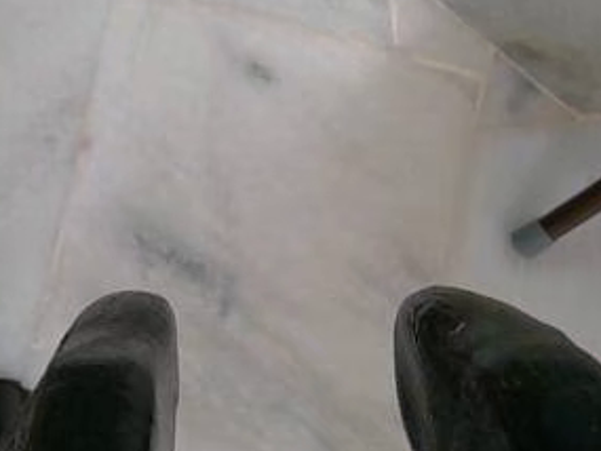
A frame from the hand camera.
- How far away does the spot at <273, 45> sit from the point where this was shot?
- 715 mm.
- Tell me the distance from the viewpoint to the spot at <182, 5>.
- 706 mm.
- What's the 3D distance the spot at <192, 108> to the spot at <273, 45>?
- 86 mm.
- Where along the depth axis is the spot at <511, 60>, counting from the camera?
- 754 mm.
- Distance of the spot at <79, 146> relative to the spot at <361, 251>?
- 242 mm.
- Please tell me the depth of the spot at <302, 230> as seen from the camera.
- 695 mm.
- How much is the distance from the spot at <182, 5> to the spot at <511, 60>?
- 278 mm.
